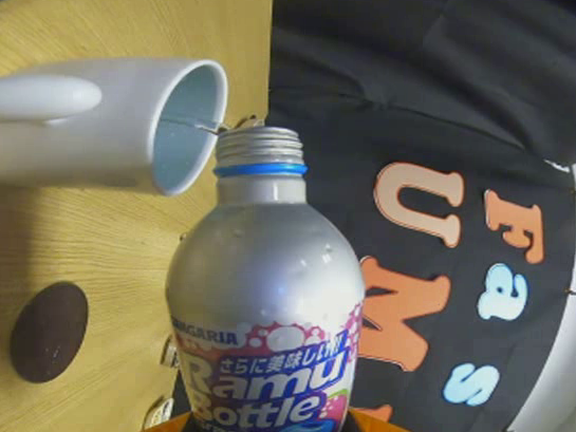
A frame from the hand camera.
Which of the spot at (2, 427) and the spot at (206, 282) is the camera farther from? Reply in plain English.
The spot at (2, 427) is more distant.
Less than 200 centimeters between the lens and the spot at (419, 344)? Answer yes or no.
yes
Please estimate how far the spot at (419, 344) lies from the spot at (315, 285). No need to be exact. Reply in plain English.
I'd say 80 centimeters.
Compute the depth of the spot at (199, 318) in camera coordinates. No need to be exact. Reply in plain English.
About 8 centimeters from the camera.
Depth reading at the spot at (337, 289)? No need to be exact. Reply in plain English.
9 centimeters or so.
Tell me the distance from the viewpoint to the spot at (315, 285). No need to be exact. Reply in plain English.
The depth is 9 centimeters.
Estimate the distance from the camera to the spot at (522, 265). No need to be exact. Reply in plain English.
Close to 78 centimeters.
